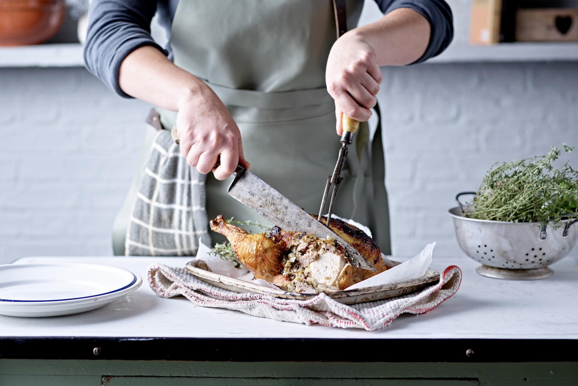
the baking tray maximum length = 0.37m
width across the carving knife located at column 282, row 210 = 0.04m
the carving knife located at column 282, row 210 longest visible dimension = 0.37m
